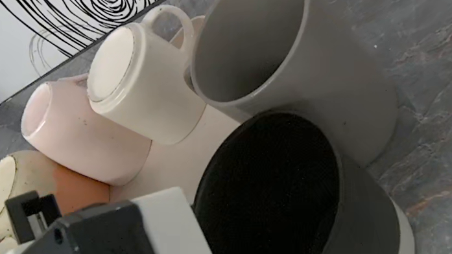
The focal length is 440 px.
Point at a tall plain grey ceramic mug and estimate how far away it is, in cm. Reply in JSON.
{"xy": [312, 59], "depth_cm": 20.9}
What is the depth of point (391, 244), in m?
0.214
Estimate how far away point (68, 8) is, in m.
0.631
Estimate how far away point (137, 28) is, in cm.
37.7
